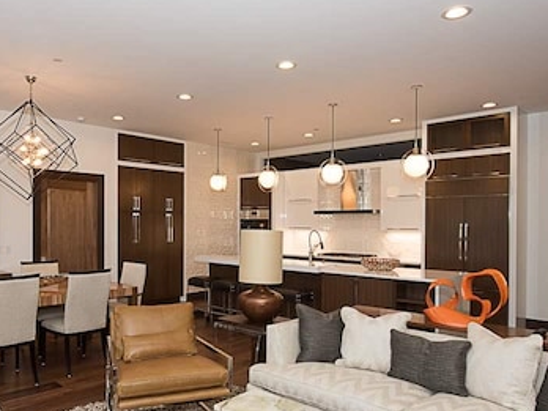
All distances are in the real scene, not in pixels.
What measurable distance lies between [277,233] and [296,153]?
19.2ft

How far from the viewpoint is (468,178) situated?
680cm

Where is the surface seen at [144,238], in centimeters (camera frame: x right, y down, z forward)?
(-208, 53, 773)

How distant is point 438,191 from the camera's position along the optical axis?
7.07 m

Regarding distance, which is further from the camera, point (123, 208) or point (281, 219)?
point (281, 219)

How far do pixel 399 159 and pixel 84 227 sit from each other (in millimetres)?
4842

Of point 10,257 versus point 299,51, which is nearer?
point 299,51

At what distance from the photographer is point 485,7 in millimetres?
3541

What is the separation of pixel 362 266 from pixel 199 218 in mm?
3608

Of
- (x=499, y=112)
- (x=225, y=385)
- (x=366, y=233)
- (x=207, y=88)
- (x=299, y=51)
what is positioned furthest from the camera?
(x=366, y=233)

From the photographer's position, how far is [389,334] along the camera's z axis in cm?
335

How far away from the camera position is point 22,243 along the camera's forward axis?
20.3 ft

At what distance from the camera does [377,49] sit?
4.28 meters

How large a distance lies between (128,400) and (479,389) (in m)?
2.01

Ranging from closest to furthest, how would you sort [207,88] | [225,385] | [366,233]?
[225,385]
[207,88]
[366,233]

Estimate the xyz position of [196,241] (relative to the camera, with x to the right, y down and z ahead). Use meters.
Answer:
(-1.40, 0.65, 8.72)

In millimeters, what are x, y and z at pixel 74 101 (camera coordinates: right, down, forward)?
(-2345, -1220, 5673)

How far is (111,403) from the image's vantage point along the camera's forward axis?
9.76 ft

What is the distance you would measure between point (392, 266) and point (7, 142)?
16.5 ft

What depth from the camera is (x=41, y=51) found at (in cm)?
400

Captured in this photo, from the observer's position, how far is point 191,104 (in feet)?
19.6

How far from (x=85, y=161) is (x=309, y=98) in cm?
336

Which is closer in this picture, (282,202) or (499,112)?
(499,112)
